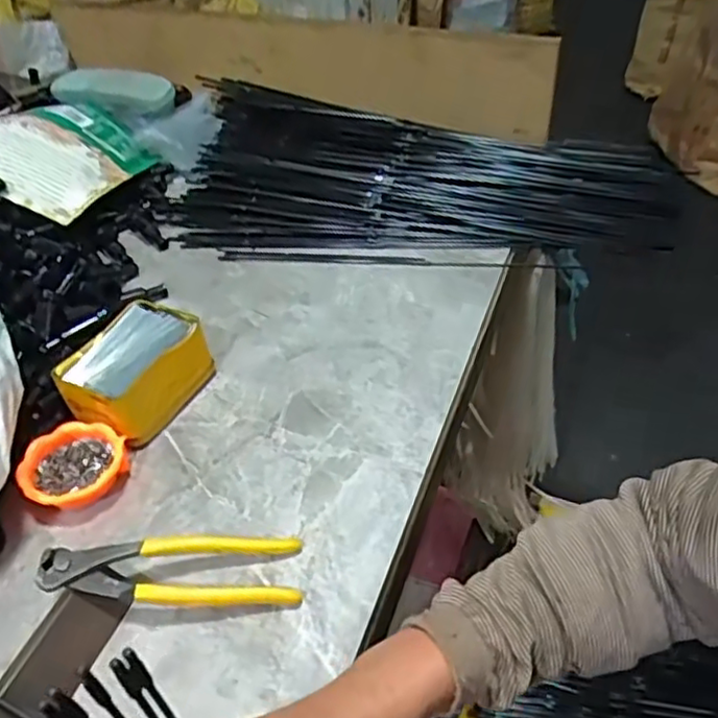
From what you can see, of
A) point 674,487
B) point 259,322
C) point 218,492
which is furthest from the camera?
point 259,322

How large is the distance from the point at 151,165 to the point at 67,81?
0.177 m

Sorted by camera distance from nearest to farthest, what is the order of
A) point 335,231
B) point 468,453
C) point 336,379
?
point 336,379 < point 335,231 < point 468,453

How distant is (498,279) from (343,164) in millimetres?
245

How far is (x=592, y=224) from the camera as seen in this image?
0.759m

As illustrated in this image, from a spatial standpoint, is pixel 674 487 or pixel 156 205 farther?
pixel 156 205

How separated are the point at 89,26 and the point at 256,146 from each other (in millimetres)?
448

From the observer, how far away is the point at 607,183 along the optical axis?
0.774 m

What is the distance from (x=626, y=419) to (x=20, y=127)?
51.56 inches

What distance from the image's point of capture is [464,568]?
1.332 m

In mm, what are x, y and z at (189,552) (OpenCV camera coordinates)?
(-116, 133, 472)

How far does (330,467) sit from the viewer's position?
544mm

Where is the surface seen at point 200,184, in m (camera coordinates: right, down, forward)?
(-0.192, -0.212, 0.857)

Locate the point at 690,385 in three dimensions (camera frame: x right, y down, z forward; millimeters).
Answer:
(804, 66, 1680)

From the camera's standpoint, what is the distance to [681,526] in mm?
376

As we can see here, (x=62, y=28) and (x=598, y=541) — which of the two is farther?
(x=62, y=28)

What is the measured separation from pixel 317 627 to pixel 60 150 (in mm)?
667

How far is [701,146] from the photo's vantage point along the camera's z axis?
2.221 metres

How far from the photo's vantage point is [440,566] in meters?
1.316

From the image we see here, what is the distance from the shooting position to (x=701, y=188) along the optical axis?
2357mm

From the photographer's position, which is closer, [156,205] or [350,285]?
[350,285]

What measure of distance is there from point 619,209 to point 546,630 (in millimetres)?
537

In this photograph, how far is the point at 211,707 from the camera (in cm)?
41.1
